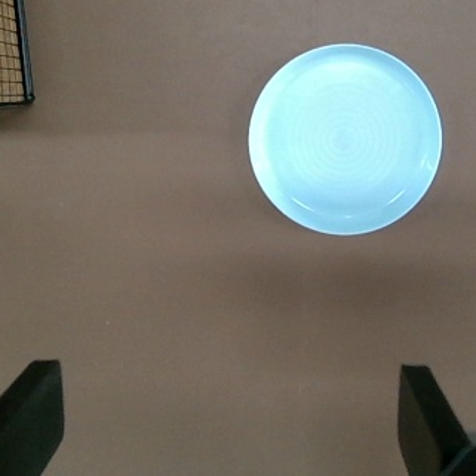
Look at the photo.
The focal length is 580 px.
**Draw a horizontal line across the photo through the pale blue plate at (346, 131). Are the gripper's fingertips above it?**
no

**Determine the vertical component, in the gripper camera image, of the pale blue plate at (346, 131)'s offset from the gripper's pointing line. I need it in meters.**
up: 0.050

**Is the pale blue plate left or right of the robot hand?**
right

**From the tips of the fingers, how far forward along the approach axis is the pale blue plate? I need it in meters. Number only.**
0.413

